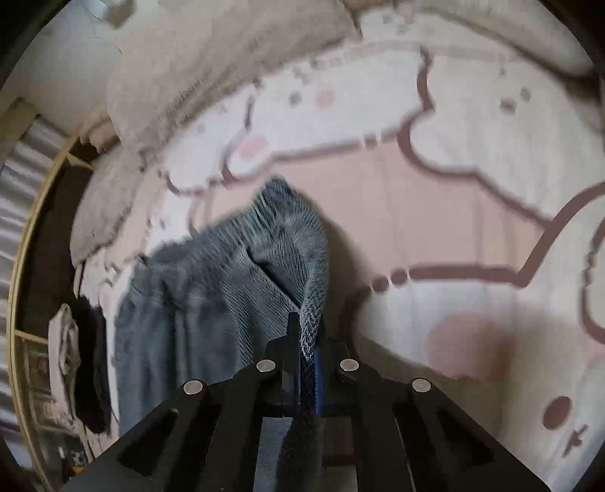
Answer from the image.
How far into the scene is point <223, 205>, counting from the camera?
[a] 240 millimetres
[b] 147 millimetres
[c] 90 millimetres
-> a
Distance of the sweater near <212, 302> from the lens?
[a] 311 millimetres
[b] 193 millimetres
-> b
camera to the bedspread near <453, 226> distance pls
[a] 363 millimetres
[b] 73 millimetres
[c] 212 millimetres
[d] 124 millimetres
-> d
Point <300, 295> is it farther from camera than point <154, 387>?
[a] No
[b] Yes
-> a
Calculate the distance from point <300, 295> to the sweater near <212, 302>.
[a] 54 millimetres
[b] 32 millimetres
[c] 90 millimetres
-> c
